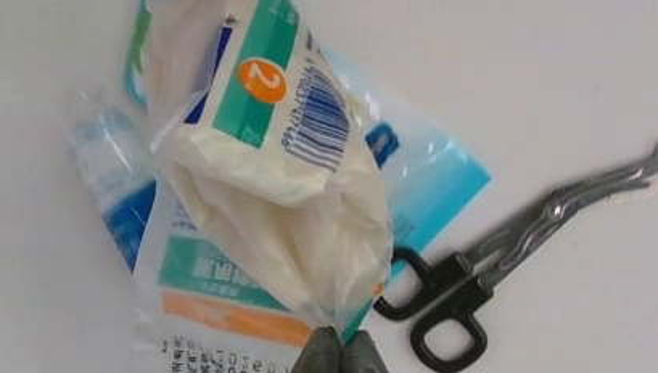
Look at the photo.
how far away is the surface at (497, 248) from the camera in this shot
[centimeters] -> 30.0 centimeters
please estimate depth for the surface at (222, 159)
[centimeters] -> 12.3 centimeters
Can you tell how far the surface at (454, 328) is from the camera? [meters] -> 0.311 meters
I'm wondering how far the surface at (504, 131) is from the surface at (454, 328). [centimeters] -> 9.1 centimeters
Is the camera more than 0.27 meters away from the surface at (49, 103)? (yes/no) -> yes
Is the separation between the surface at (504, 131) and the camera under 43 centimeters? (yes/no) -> yes
